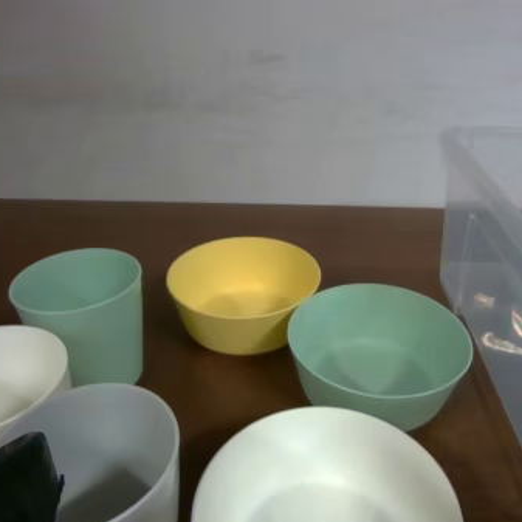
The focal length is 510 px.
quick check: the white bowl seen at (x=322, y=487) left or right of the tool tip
right
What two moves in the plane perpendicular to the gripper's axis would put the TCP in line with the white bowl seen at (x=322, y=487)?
right 1 cm, down 15 cm
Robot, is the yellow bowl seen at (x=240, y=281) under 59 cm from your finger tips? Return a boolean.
true
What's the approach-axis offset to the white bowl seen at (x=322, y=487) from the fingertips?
13 cm
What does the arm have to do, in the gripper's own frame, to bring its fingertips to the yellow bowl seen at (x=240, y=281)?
left 5 cm, down 12 cm, forward 33 cm
